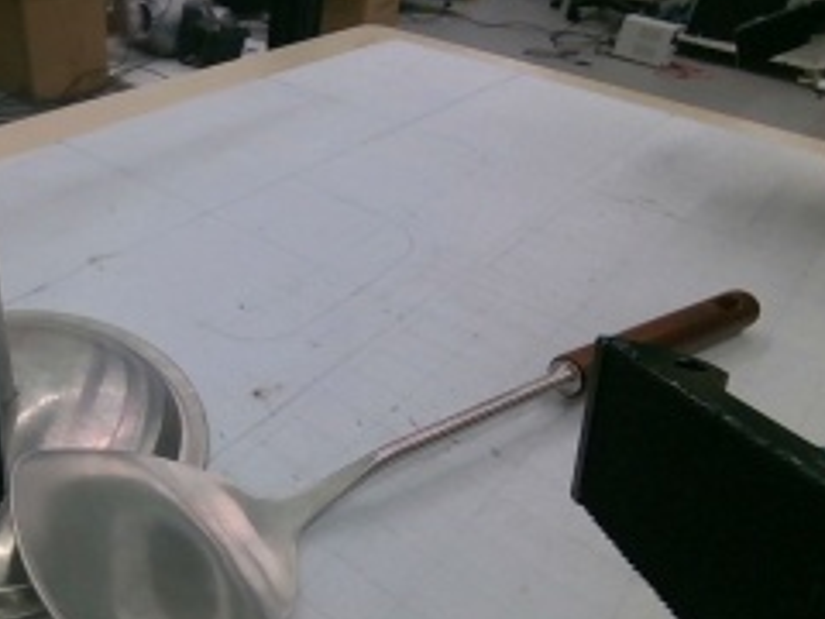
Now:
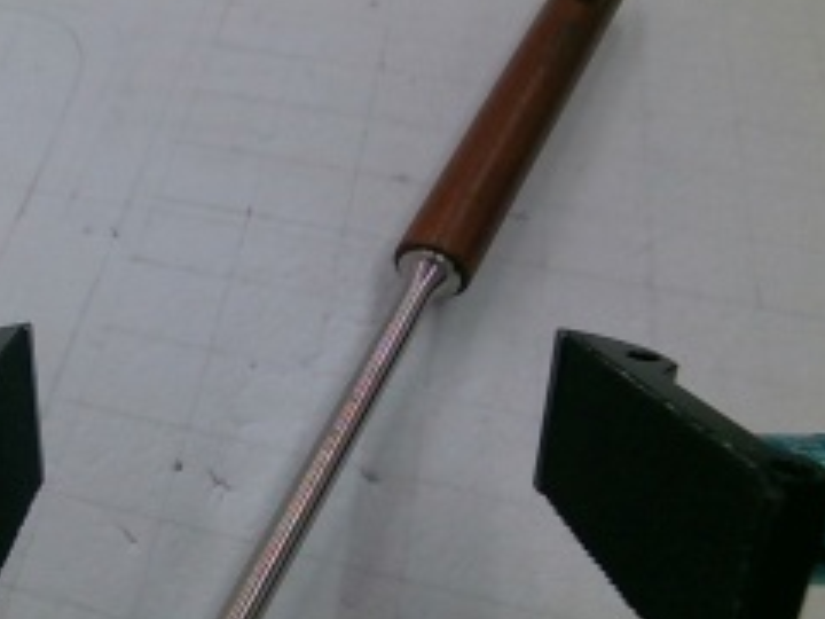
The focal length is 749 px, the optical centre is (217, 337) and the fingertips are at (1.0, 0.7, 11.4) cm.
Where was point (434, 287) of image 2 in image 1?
[565, 381]
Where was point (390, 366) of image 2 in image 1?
[514, 403]
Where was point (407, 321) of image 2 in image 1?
[543, 387]
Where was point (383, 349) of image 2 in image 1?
[515, 394]
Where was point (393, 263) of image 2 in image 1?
[547, 369]
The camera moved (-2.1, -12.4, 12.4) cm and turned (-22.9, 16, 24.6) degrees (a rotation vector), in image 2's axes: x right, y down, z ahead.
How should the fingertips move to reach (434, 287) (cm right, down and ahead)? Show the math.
Match in image 1: (565, 381)
Lens distortion: small
With the camera's turn undone = (565, 381) rotated by (22.9, -16, -24.6) degrees = (280, -22)
Parallax in y = -22 - 287 = -309 px
Pixels from centre = -22 - 337 = -359 px
Depth = (focal length * move down - pixels from centre * move ahead) / parallax = (749 * (-12.4) - (-359) * 12.4) / (-309) = (-9287.6 - (-4451.6)) / (-309) = -4836 / (-309) = 15.7 cm
Right of the camera = (x - centre x) * depth / focal length = (434 - 217) * 15.7 / 749 = 4.5 cm
Down from the camera = (y - centre y) * depth / focal length = (287 - 337) * 15.7 / 749 = -1.0 cm
From the fingertips = (right, down, depth) - fingertips = (4.5, -1.0, 15.7) - (1.0, 0.7, 11.4) = (3.5, -1.7, 4.3) cm
Between the fingers? no
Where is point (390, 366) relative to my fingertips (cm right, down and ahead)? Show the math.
Match in image 1: (514, 403)
Lens distortion: small
With the camera's turn undone = (514, 403) rotated by (22.9, -16, -24.6) degrees = (243, 20)
Parallax in y = 20 - 366 = -346 px
Pixels from centre = 20 - 337 = -317 px
Depth = (focal length * move down - pixels from centre * move ahead) / parallax = (749 * (-12.4) - (-317) * 12.4) / (-346) = (-9287.6 - (-3930.8)) / (-346) = -5356.8 / (-346) = 15.5 cm
Right of the camera = (x - centre x) * depth / focal length = (390 - 217) * 15.5 / 749 = 3.6 cm
Down from the camera = (y - centre y) * depth / focal length = (366 - 337) * 15.5 / 749 = 0.6 cm
From the fingertips = (right, down, depth) - fingertips = (3.6, 0.6, 15.5) - (1.0, 0.7, 11.4) = (2.6, -0.1, 4.1) cm
Between the fingers? no
